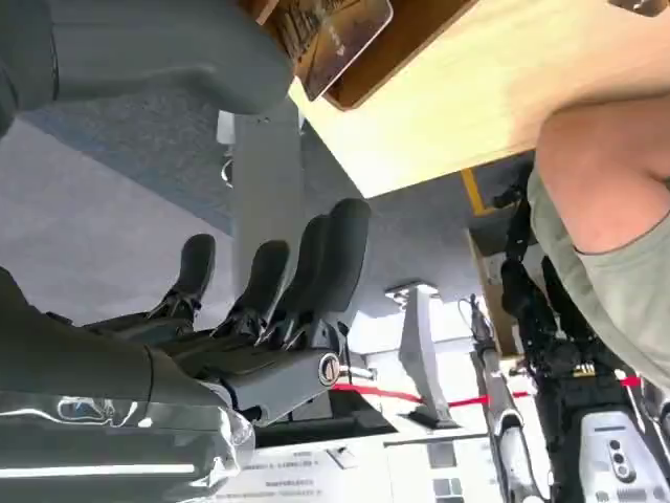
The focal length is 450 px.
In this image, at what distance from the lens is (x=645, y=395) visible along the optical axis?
1.77 meters

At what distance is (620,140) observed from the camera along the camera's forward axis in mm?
455

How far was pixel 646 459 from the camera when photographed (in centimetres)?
154.7

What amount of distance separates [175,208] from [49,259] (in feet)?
2.81

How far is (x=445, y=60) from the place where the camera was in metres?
0.39

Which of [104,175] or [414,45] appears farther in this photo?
[104,175]

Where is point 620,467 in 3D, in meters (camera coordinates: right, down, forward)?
(0.926, 0.706, 1.529)

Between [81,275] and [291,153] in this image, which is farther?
[81,275]

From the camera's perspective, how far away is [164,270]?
258.3cm

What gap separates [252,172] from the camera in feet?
4.46

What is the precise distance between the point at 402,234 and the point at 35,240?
74.21 inches

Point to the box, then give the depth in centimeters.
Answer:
(401, 38), 19.9 centimeters

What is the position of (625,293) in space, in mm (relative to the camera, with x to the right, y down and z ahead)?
(317, 47, 517)

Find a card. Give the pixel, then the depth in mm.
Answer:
[334, 38], 193 mm

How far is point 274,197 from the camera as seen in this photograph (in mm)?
1349

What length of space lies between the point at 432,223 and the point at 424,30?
235.5 cm

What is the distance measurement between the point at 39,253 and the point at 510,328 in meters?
2.37

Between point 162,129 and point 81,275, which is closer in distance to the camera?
point 162,129

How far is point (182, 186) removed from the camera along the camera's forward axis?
6.013ft
